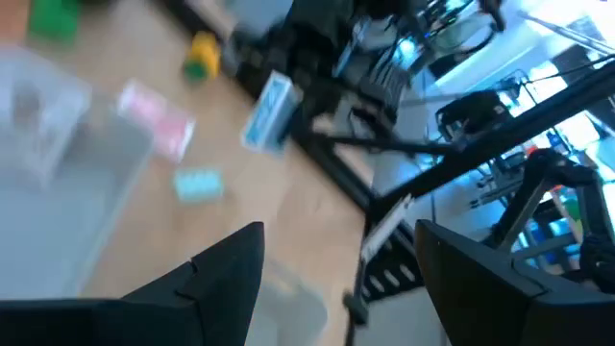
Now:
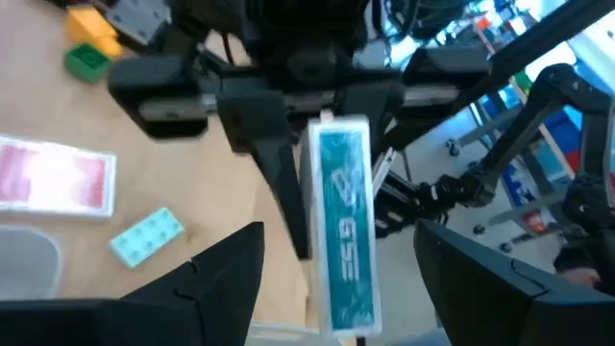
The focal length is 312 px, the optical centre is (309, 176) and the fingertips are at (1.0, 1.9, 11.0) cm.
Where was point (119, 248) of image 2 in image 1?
[178, 180]
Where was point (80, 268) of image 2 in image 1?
[148, 184]
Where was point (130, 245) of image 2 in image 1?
[185, 184]
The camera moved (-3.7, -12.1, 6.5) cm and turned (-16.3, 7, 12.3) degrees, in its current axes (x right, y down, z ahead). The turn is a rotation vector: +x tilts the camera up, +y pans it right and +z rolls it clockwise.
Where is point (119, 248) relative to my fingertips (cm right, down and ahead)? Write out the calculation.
Same point in image 1: (178, 180)
Lens distortion: small
With the camera's turn undone = (178, 180) rotated by (16.3, -7, -12.3) degrees = (121, 122)
Parallax in y = 122 - 248 = -126 px
Pixels from centre = 122 - 176 = -54 px
Depth = (focal length * move down - pixels from centre * move ahead) / parallax = (312 * (-12.1) - (-54) * 6.5) / (-126) = (-3775.2 - (-351)) / (-126) = -3424.2 / (-126) = 27.2 cm
Right of the camera: about -16.8 cm
Down from the camera: about 6.4 cm
From the fingertips = (right, down, depth) - fingertips = (-16.8, 6.4, 27.2) - (1.0, 1.9, 11.0) = (-17.8, 4.5, 16.2) cm
Would closing now pinch that exact spot? no
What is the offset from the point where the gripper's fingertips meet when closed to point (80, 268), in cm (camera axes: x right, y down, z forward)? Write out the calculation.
Same point in image 1: (148, 184)
Lens distortion: small
With the camera's turn undone = (148, 184) rotated by (16.3, -7, -12.3) degrees = (89, 134)
Parallax in y = 134 - 268 = -134 px
Pixels from centre = 134 - 176 = -42 px
Depth = (focal length * move down - pixels from centre * move ahead) / parallax = (312 * (-12.1) - (-42) * 6.5) / (-134) = (-3775.2 - (-273)) / (-134) = -3502.2 / (-134) = 26.1 cm
Right of the camera: about -19.4 cm
Down from the camera: about 7.9 cm
From the fingertips = (right, down, depth) - fingertips = (-19.4, 7.9, 26.1) - (1.0, 1.9, 11.0) = (-20.4, 6.0, 15.1) cm
Would closing now pinch that exact spot? no
